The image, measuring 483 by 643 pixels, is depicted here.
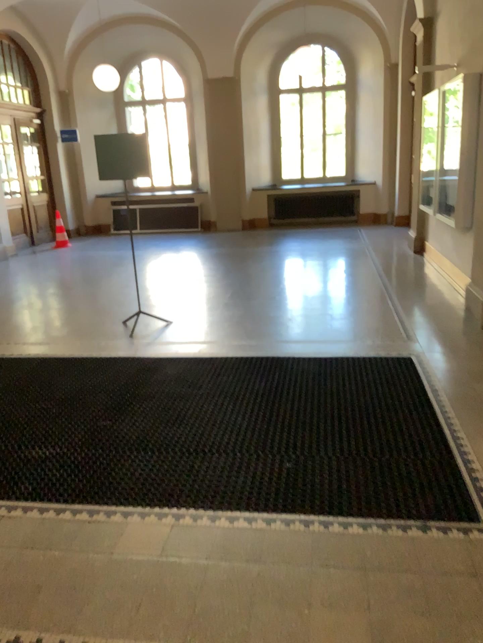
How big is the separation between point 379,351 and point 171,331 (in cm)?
189

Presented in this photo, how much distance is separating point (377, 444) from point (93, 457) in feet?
5.00

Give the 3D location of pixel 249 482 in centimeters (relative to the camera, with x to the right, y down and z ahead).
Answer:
(4, 81, 261)

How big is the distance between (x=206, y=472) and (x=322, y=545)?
750mm

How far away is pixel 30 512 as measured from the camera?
247 cm

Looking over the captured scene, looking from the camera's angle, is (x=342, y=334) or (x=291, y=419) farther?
(x=342, y=334)

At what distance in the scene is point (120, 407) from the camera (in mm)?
3516

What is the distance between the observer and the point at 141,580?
202 centimetres

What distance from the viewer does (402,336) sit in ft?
14.9

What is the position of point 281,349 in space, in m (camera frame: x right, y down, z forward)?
(0.34, 0.28, 4.39)

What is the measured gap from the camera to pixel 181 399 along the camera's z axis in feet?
11.8

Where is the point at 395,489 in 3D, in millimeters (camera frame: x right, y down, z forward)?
(712, 809, 2484)

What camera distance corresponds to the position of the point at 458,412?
3176 mm

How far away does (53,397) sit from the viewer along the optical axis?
373cm

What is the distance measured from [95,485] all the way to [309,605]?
1.24 metres

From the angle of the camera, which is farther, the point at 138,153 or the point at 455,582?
the point at 138,153

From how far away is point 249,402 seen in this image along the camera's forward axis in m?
3.48

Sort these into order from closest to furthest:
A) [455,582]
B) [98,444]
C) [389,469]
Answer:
[455,582] < [389,469] < [98,444]

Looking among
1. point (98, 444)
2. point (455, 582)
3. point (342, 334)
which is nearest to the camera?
point (455, 582)

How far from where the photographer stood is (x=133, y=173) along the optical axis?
494 cm

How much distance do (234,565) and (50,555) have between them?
752 mm

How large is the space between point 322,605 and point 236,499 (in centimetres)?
70

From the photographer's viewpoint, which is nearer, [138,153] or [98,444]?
[98,444]
